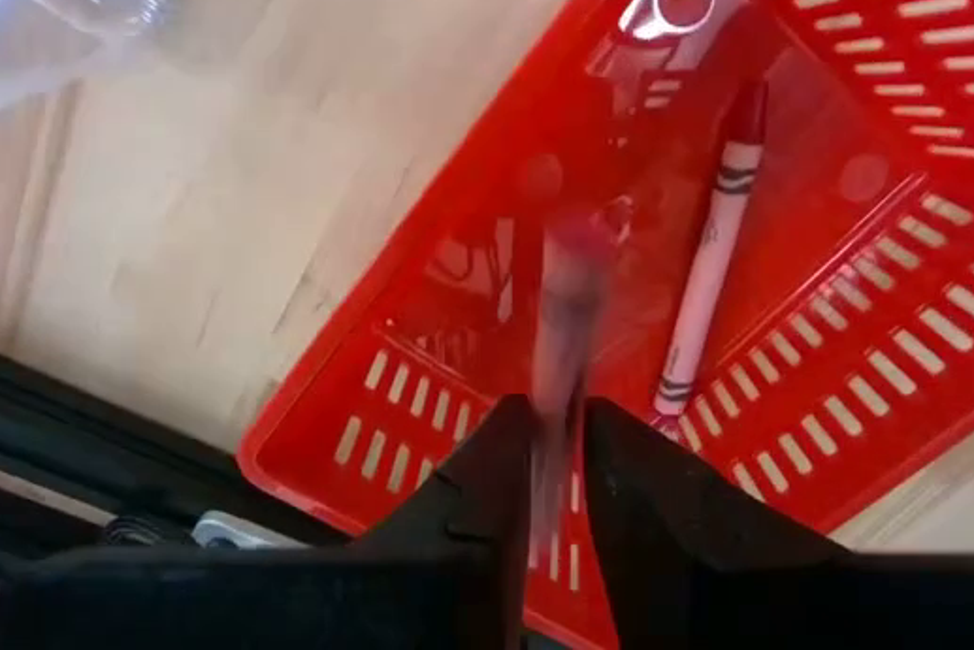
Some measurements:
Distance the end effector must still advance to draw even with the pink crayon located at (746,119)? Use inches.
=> about 2.0 in
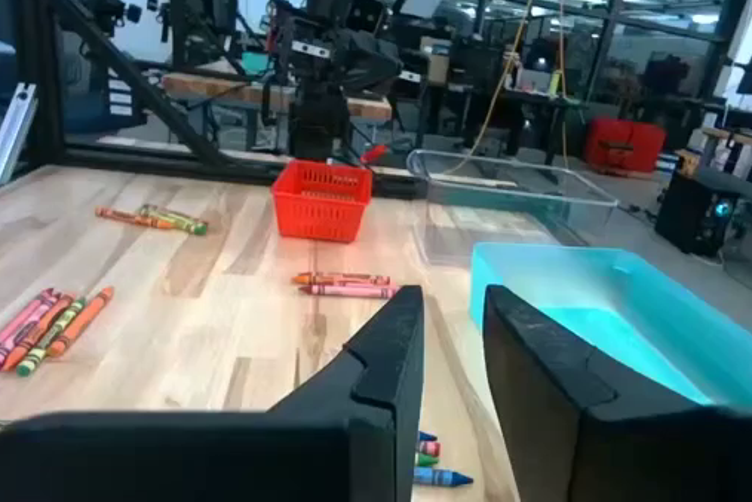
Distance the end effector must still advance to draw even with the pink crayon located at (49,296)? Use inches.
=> about 8.4 in
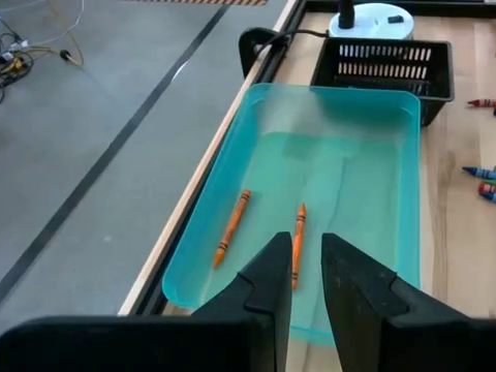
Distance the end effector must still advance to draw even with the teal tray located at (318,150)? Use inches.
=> about 11.6 in
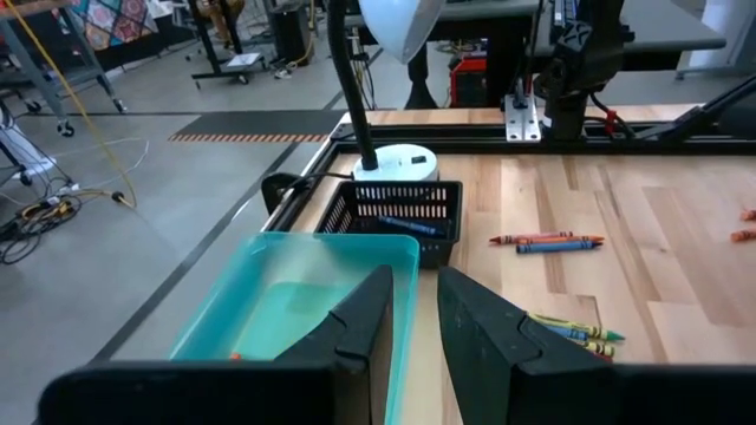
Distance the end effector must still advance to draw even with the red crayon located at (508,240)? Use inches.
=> about 12.1 in
